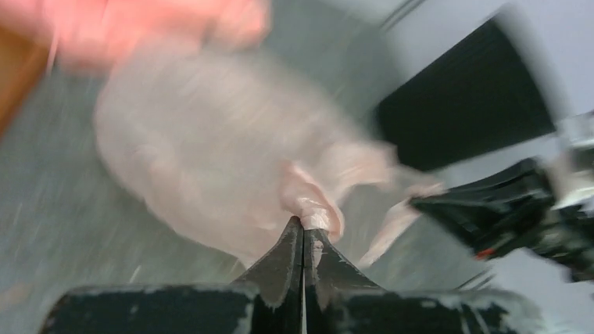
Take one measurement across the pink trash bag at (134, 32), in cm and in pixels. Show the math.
True span ≈ 30.4 cm
Opposite edges: (21, 32), (266, 32)
Span in the image = 266 - 21 = 245 px
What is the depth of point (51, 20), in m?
0.311
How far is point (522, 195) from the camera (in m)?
0.305
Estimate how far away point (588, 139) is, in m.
0.273
